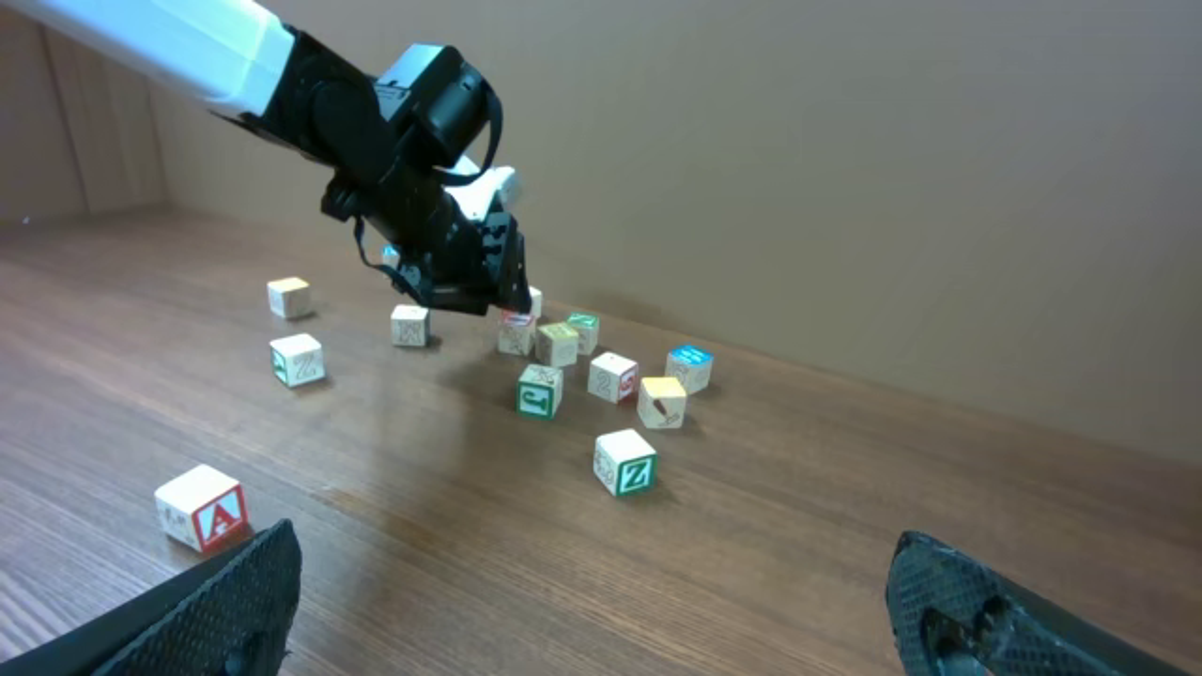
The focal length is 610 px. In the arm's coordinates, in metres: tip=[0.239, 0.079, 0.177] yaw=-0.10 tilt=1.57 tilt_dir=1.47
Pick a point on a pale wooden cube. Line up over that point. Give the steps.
Pale wooden cube: at (198, 498)
Going straight down, the gripper lands: below the image
Offset right in the image ≈ -0.196 m
Offset up in the image ≈ 0.181 m
Image right, in the arm's axes = (cos(yaw), sin(yaw)) = (cos(-0.10), sin(-0.10)) = (0.995, -0.100)
Image up, in the arm's axes = (-sin(yaw), cos(yaw)) = (0.100, 0.995)
Move = offset right × image right + offset up × image up = -0.196 × (0.995, -0.100) + 0.181 × (0.100, 0.995) = (-0.177, 0.200) m
Target = tip + move = (0.239, 0.079) + (-0.177, 0.200) = (0.062, 0.279) m
Distance to move = √((-0.177)² + 0.200²) = 0.267 m
Lined up before moving (within 0.02 m)? 0.267 ≥ 0.02, so no
